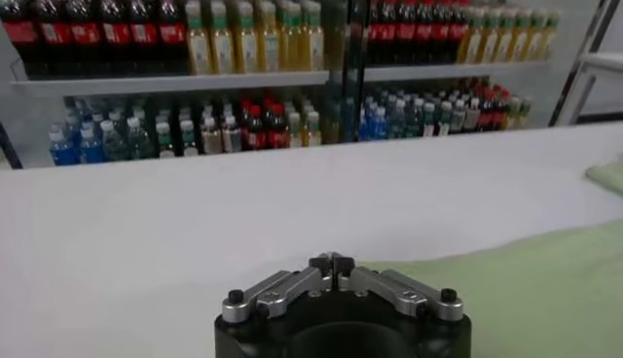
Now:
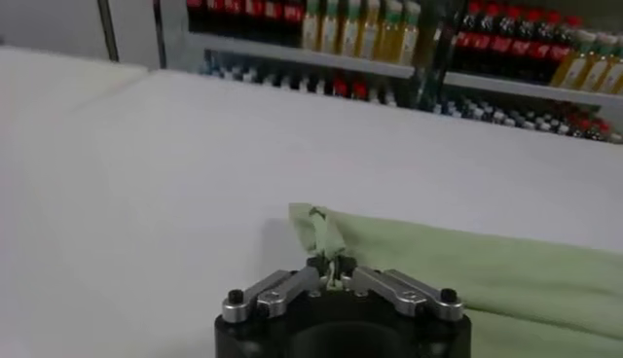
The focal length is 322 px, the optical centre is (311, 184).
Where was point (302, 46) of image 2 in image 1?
[194, 71]
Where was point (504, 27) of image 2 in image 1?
[406, 14]
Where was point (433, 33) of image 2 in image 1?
[342, 30]
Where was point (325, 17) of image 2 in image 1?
[214, 31]
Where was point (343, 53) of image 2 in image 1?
[245, 70]
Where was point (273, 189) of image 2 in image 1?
out of view
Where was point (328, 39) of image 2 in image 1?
[225, 57]
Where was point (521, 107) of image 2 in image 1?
[432, 88]
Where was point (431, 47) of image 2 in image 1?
[340, 46]
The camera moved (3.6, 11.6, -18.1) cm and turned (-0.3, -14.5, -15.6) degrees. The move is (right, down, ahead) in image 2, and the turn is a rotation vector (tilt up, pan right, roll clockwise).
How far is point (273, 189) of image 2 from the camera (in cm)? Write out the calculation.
Same point in image 1: out of view, so can't triangulate
Estimated depth ~ 32.3 cm
